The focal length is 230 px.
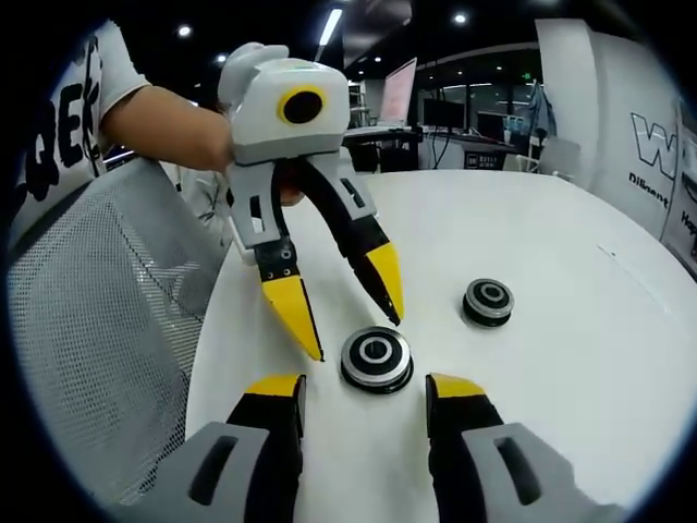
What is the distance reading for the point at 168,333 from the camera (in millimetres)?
163

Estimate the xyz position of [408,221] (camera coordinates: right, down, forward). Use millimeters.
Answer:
(68, -64, 308)

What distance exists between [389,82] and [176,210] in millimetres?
855

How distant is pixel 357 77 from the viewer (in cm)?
380.4

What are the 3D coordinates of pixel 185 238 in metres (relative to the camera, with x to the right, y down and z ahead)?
(-0.218, -0.038, 0.228)

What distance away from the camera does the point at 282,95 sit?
0.299 ft

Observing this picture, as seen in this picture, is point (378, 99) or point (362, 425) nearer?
point (362, 425)

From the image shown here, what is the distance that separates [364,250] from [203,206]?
64.8 centimetres

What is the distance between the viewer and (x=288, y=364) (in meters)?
0.14

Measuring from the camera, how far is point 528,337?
138 mm

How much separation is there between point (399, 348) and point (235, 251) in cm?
25.4

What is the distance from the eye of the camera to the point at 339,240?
5.99 inches

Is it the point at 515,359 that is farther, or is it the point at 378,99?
the point at 378,99

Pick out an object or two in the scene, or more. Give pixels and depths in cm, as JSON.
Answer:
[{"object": "tabletop", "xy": [545, 251], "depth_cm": 23.1}]

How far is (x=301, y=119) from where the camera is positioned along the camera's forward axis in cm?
11.0

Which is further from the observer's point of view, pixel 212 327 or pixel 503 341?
pixel 212 327

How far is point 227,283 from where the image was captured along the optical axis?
22.2 centimetres

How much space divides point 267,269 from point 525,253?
278 millimetres
